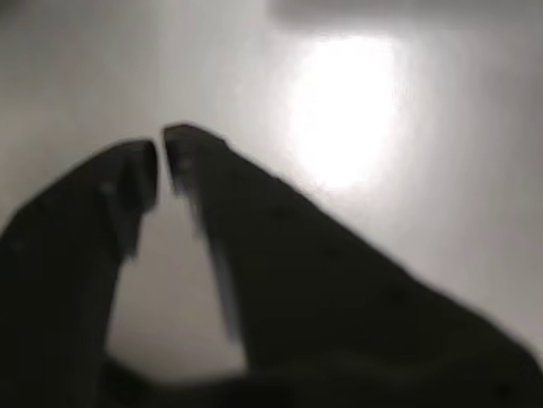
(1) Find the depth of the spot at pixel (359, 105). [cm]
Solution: I'd say 14.1cm.
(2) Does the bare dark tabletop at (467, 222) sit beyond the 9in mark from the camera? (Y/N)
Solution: N
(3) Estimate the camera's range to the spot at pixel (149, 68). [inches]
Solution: It's 6.3in away.
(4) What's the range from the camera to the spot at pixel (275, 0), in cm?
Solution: I'd estimate 13.3cm.
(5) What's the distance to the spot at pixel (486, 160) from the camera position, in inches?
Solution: It's 5.3in away.
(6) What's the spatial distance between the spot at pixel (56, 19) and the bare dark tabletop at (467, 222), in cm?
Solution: Approximately 11.3cm.
